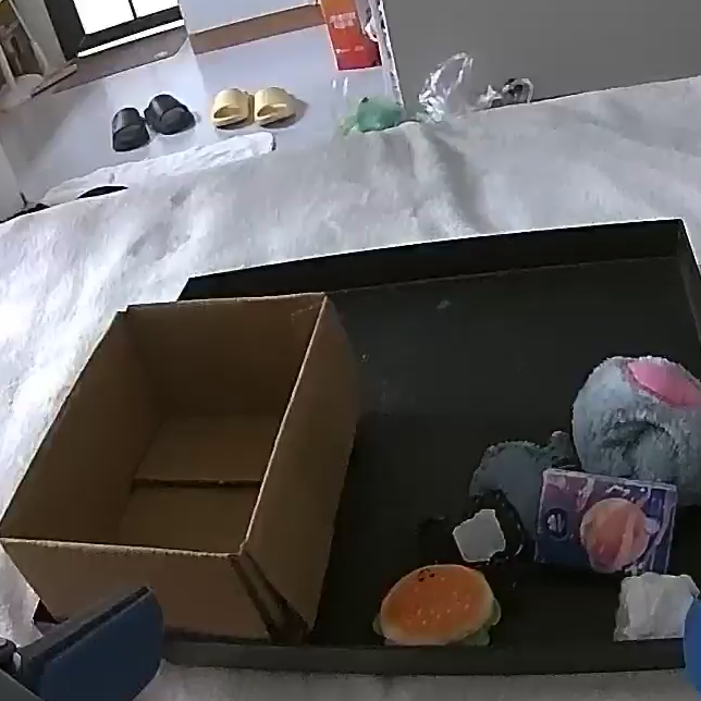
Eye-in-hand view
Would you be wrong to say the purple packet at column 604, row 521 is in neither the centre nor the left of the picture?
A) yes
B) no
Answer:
B
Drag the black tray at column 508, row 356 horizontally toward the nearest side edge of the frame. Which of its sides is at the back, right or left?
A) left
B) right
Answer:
A
